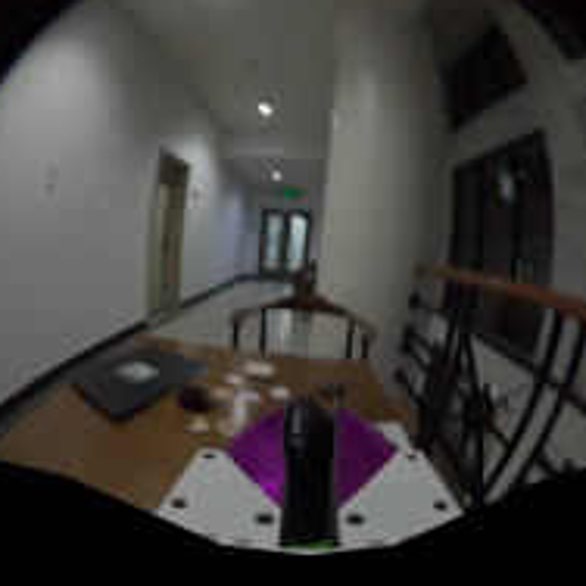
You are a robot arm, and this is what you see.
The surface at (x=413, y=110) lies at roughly 4.4 feet from the camera.
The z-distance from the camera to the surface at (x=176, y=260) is 11.5 feet.
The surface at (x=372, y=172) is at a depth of 4.8 feet.
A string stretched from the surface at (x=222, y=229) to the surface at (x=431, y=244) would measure 14.1 feet.
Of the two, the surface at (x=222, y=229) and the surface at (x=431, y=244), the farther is the surface at (x=222, y=229).
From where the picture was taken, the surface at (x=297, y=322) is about 12.8 feet away.
